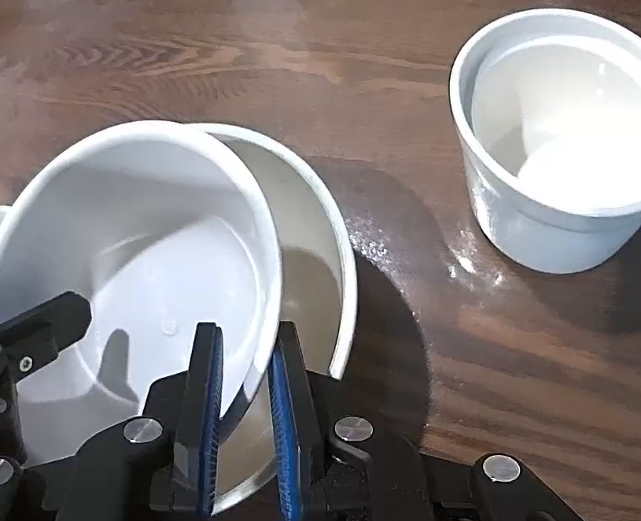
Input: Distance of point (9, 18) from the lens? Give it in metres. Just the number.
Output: 0.412
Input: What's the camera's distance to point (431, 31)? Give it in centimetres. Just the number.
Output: 24.0
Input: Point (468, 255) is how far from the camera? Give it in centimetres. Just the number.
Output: 18.8
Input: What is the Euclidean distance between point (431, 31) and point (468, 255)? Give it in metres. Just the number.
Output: 0.132
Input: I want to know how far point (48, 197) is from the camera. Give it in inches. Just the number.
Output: 6.0
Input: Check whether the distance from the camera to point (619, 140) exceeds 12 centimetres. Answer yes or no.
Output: Yes
